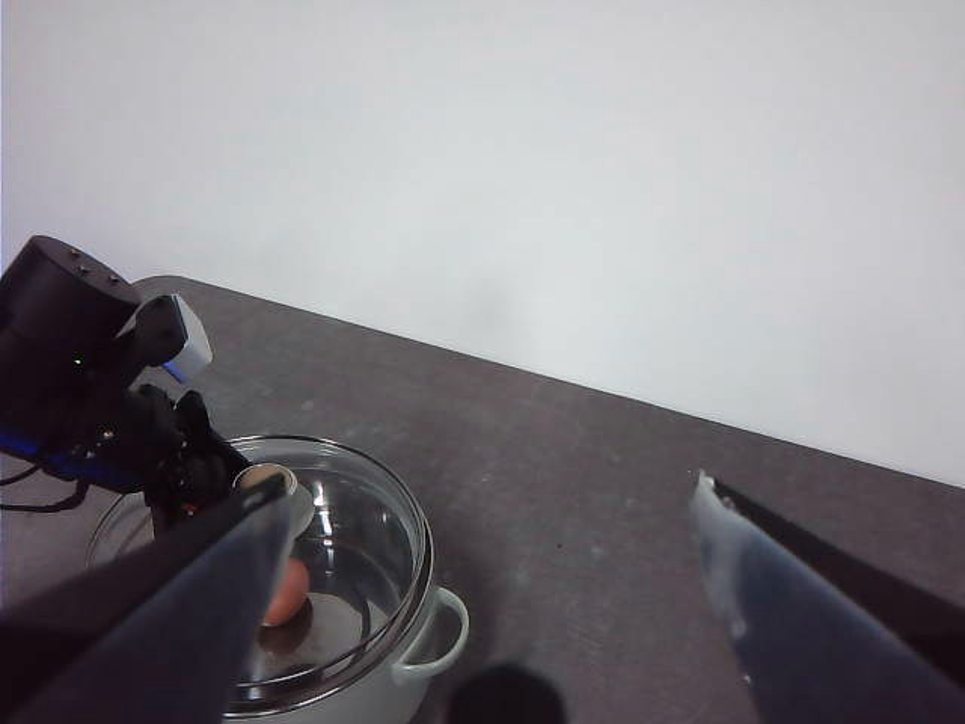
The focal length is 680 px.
Q: How far left or right should I steer the arm to line up with the pot at (409, 664)?
A) 57 millimetres to the right
B) 57 millimetres to the left
A: B) 57 millimetres to the left
Q: How far must you still advance to be level with the pot at (409, 664)?
A) 244 millimetres
B) 967 millimetres
C) 1927 millimetres
D) 485 millimetres
A: A) 244 millimetres
Q: On the wrist camera, does the arm need to shift up or down to be pointed dead at the pot at (409, 664)?
A) down
B) up
A: A) down
